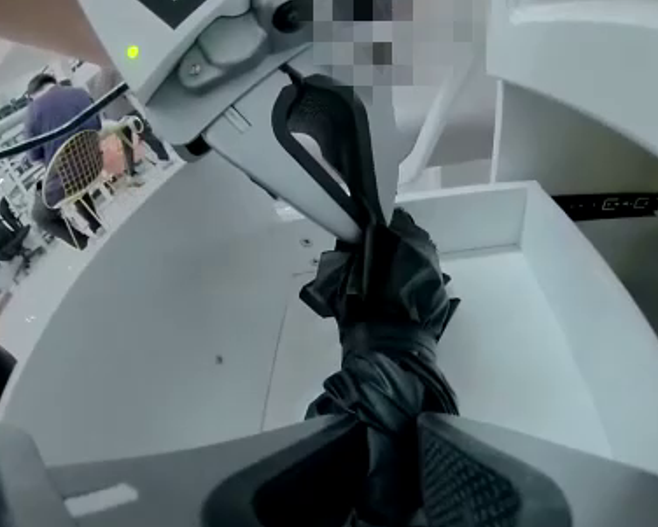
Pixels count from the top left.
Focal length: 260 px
Q1. Distance of the spot at (608, 422) from the lens?
A1. About 10.9 cm

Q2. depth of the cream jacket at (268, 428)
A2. Not in frame

Q3. I need the actual distance from the spot at (368, 191) to the spot at (452, 365), not the on-screen one.
A3. About 17.0 cm

Q4. Quick one: depth of the umbrella at (389, 310)?
A4. About 13.1 cm

